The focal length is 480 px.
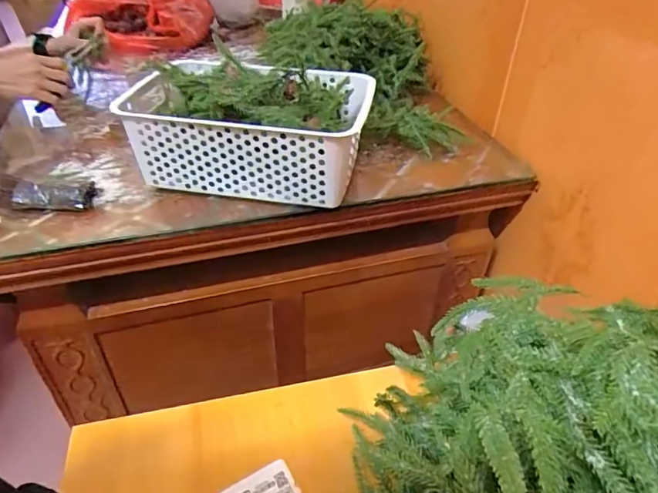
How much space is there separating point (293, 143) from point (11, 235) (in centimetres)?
36.0

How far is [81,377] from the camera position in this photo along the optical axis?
71.9 cm

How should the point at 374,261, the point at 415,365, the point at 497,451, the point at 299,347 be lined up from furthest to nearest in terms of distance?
1. the point at 299,347
2. the point at 374,261
3. the point at 415,365
4. the point at 497,451

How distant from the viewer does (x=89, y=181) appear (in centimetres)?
63.9

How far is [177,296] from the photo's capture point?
0.70m

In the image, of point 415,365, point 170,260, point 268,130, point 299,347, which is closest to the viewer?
point 415,365

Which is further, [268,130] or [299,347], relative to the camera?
[299,347]

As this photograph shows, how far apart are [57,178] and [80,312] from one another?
0.611 ft

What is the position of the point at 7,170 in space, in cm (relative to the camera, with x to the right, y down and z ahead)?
(-46.4, -11.0, 69.5)

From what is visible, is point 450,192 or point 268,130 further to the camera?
point 450,192

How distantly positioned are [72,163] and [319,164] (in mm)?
397

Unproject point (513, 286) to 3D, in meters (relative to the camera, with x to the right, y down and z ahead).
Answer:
(0.161, 0.035, 0.419)

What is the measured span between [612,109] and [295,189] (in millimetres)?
433

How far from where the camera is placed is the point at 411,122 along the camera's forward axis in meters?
0.79

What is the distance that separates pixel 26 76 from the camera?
763 mm

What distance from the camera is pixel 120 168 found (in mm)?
704

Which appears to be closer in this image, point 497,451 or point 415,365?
point 497,451

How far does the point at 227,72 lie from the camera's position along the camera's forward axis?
27.37 inches

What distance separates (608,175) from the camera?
697 millimetres

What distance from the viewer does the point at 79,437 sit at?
16.27 inches

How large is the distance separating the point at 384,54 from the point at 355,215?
0.45 meters

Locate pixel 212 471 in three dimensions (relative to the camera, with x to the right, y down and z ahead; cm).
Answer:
(-9.8, 19.0, 40.5)

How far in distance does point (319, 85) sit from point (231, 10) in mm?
874
